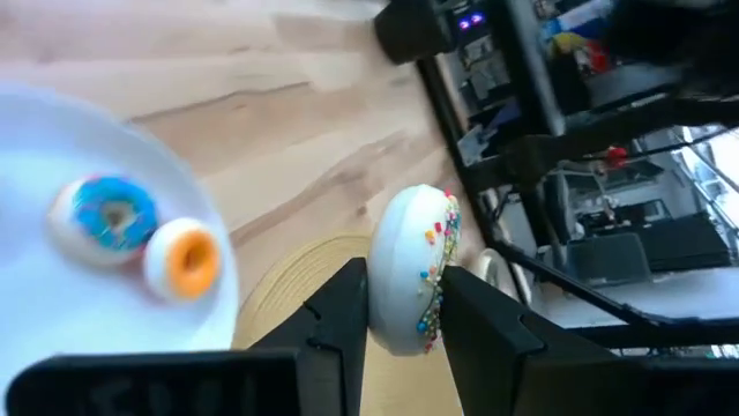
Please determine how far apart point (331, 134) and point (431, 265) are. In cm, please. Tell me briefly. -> About 33.4 cm, straight-line.
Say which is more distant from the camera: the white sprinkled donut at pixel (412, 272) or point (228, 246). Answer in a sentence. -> Point (228, 246) is further away.
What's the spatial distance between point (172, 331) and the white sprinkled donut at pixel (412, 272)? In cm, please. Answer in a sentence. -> My estimate is 19.0 cm.
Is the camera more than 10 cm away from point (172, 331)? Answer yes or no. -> yes
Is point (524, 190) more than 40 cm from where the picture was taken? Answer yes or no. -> yes
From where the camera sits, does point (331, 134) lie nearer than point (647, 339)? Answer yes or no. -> yes
